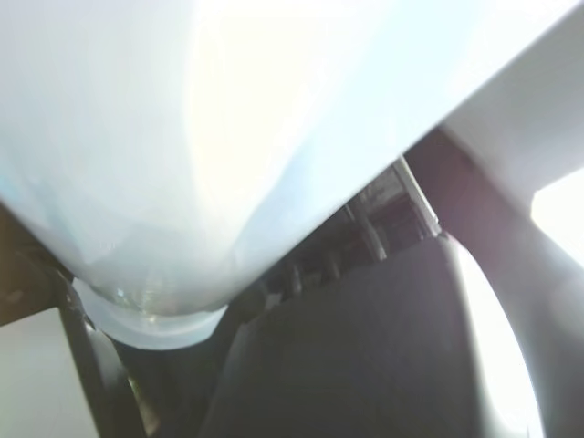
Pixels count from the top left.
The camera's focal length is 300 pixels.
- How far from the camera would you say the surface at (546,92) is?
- Maybe 37.0 cm.
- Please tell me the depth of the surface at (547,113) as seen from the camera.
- 38.0 cm, roughly.
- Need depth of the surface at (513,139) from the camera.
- I'd say 41.9 cm.
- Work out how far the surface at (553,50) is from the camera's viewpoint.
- Its depth is about 34.5 cm.
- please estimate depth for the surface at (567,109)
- I'd say 36.7 cm.
